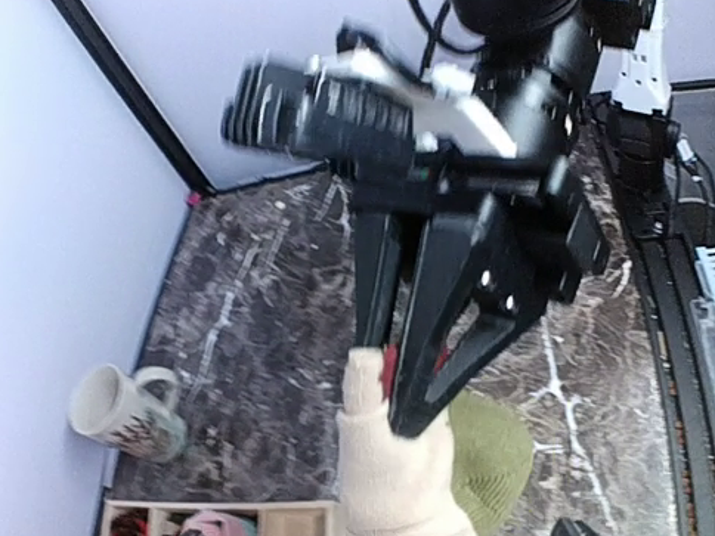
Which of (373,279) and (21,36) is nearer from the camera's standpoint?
(373,279)

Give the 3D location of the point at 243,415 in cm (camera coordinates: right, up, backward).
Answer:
(-14.6, -18.5, -61.2)

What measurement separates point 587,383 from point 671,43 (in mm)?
569

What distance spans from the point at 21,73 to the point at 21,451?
20.77 inches

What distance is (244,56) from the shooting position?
0.771 metres

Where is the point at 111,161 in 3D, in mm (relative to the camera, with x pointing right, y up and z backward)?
(-413, 181, -774)

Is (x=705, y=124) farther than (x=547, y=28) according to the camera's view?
Yes

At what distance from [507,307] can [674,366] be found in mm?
393

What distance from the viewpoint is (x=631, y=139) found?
0.510 m

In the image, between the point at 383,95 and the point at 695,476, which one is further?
the point at 695,476

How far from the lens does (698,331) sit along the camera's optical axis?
1.516 ft

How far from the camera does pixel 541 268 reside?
0.619 feet

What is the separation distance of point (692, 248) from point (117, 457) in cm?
81.6

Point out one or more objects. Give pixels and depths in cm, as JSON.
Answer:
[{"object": "mug", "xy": [123, 409], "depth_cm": 51.9}, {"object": "sock", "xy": [395, 498], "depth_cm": 17.1}]

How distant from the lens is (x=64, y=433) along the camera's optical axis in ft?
1.964

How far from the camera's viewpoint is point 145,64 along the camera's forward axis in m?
0.789

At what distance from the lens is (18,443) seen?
1.718 ft

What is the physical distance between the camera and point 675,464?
0.398 metres
